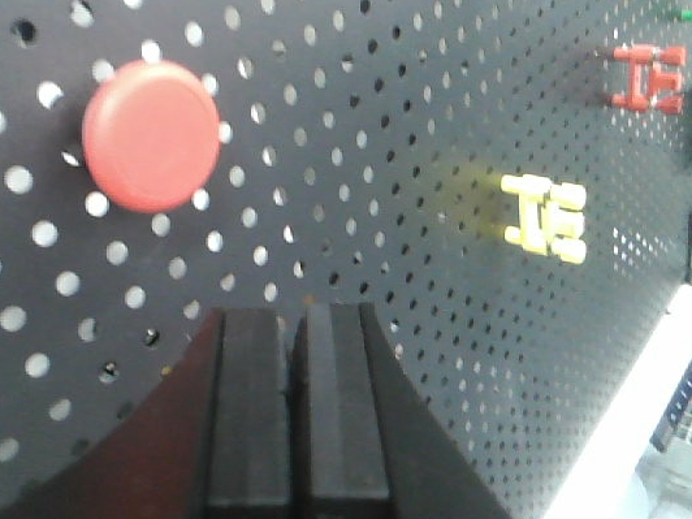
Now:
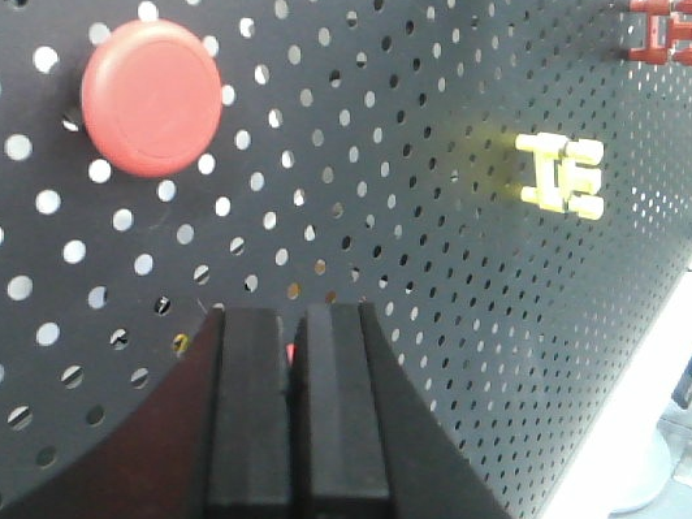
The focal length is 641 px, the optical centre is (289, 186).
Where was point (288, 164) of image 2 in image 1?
[280, 201]
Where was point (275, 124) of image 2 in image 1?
[269, 162]
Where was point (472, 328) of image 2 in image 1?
[455, 366]
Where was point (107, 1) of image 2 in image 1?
[112, 41]
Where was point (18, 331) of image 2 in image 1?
[9, 362]
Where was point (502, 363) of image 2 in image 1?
[483, 402]
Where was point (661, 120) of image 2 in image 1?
[642, 165]
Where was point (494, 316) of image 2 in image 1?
[477, 355]
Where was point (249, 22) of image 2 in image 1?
[247, 63]
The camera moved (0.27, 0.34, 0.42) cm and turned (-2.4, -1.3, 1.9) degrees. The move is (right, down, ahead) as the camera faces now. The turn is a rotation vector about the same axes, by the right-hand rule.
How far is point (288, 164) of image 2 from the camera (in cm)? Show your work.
Match in image 1: (280, 201)
Lens distortion: small
Without the rotation = (280, 201) rotated by (2.4, 1.3, -1.9) degrees = (295, 174)
Disparity in y = 174 − 164 = 10 px
Pixels from centre = 174 − 186 = -12 px
Depth = (focal length × move down − pixels from centre × move ahead) / disparity = (641 × 0.34 − (-12) × 0.42) / 10 = (217.94 − (-5.04)) / 10 = 222.98 / 10 = 22.3 cm
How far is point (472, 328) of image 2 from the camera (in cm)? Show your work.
Match in image 1: (455, 366)
Lens distortion: small
Without the rotation = (455, 366) rotated by (2.4, 1.3, -1.9) degrees = (474, 333)
Disparity in y = 333 − 328 = 5 px, too small to triangulate
Estimated depth ≈ 34.9 cm
